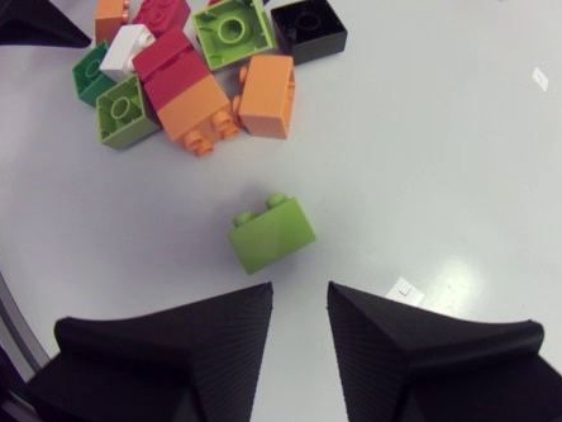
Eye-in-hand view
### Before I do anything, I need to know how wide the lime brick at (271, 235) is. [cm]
roughly 1.9 centimetres

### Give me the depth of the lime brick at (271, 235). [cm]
About 11.2 centimetres.

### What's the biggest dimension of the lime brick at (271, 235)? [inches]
I'd guess 1.2 inches.

